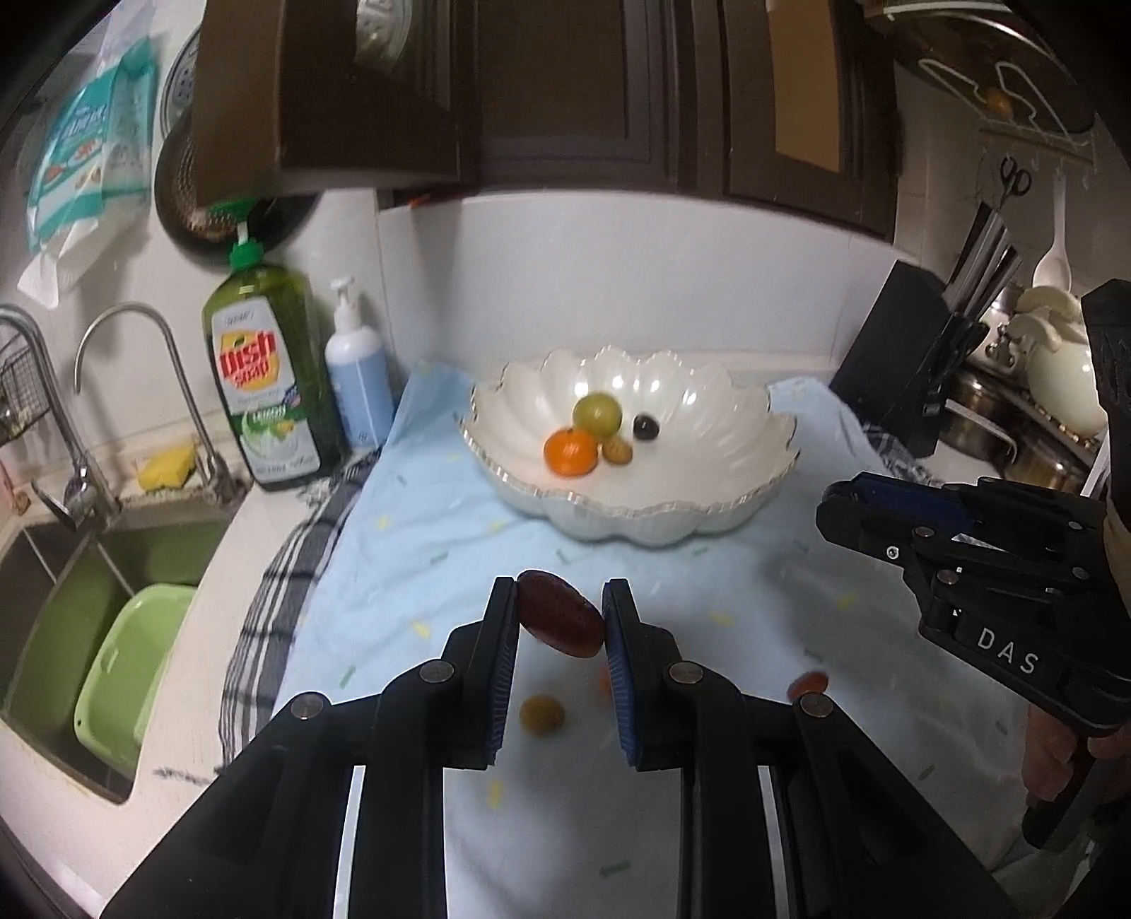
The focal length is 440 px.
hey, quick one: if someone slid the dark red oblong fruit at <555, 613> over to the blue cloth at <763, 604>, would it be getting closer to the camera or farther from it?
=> Farther
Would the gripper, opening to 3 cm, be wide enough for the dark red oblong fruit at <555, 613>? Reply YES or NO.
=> YES
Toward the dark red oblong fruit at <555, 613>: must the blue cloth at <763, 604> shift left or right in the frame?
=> Left
